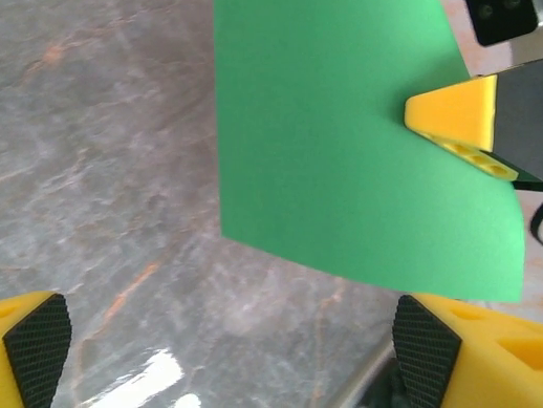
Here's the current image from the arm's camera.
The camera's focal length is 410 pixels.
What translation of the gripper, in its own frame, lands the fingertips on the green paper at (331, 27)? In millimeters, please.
right by 51, up by 40, forward by 151

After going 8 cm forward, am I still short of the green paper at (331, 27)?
yes

